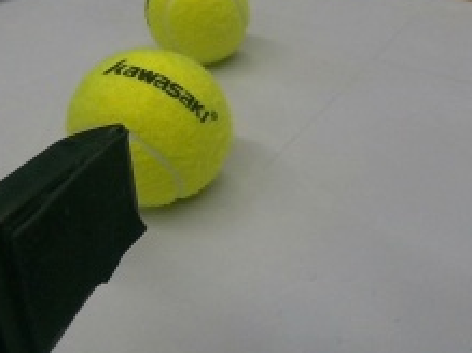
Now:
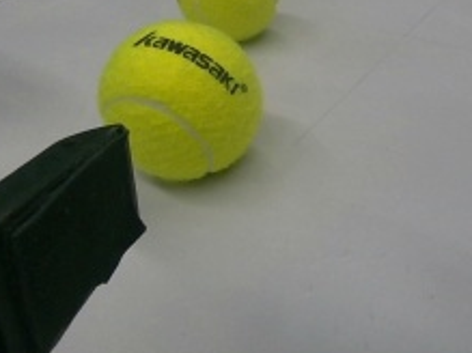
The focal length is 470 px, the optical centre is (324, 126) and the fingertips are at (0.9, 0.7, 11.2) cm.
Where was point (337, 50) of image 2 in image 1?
[305, 73]
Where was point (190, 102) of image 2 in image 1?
[160, 130]
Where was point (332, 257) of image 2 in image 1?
[304, 280]
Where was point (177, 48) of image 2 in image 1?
[148, 77]
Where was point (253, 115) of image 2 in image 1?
[223, 141]
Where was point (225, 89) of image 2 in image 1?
[195, 117]
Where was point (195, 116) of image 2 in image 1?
[165, 144]
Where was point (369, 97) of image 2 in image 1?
[337, 121]
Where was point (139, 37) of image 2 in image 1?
[109, 65]
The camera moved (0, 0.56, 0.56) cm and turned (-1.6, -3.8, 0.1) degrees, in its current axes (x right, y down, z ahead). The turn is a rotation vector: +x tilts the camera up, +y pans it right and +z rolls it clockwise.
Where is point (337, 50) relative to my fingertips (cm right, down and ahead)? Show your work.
Match in image 1: (305, 73)
Lens distortion: small
With the camera's turn undone = (305, 73) rotated by (1.6, 3.8, -0.1) degrees = (336, 60)
Parallax in y = 60 - 50 = 10 px
Pixels from centre = 60 - 126 = -66 px
Depth = (focal length * move down - pixels from centre * move ahead) / parallax = (470 * 0.56 - (-66) * 0.56) / 10 = (263.2 - (-36.96)) / 10 = 300.16 / 10 = 30.0 cm
Right of the camera = (x - centre x) * depth / focal length = (337 - 324) * 30.0 / 470 = 0.8 cm
Down from the camera = (y - centre y) * depth / focal length = (50 - 126) * 30.0 / 470 = -4.9 cm
Offset = (right, down, depth) - fingertips = (0.8, -4.9, 30.0) - (0.9, 0.7, 11.2) = (-0.1, -5.6, 18.8) cm
Would closing now pinch that exact spot? no
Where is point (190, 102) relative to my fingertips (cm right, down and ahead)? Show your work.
Match in image 1: (160, 130)
Lens distortion: small
With the camera's turn undone = (160, 130) rotated by (1.6, 3.8, -0.1) degrees = (194, 117)
Parallax in y = 117 - 102 = 15 px
Pixels from centre = 117 - 126 = -9 px
Depth = (focal length * move down - pixels from centre * move ahead) / parallax = (470 * 0.56 - (-9) * 0.56) / 15 = (263.2 - (-5.04)) / 15 = 268.24 / 15 = 17.9 cm
Right of the camera = (x - centre x) * depth / focal length = (190 - 324) * 17.9 / 470 = -5.1 cm
Down from the camera = (y - centre y) * depth / focal length = (102 - 126) * 17.9 / 470 = -0.9 cm
Offset = (right, down, depth) - fingertips = (-5.1, -0.9, 17.9) - (0.9, 0.7, 11.2) = (-6.0, -1.6, 6.7) cm
Would closing now pinch that exact spot? no
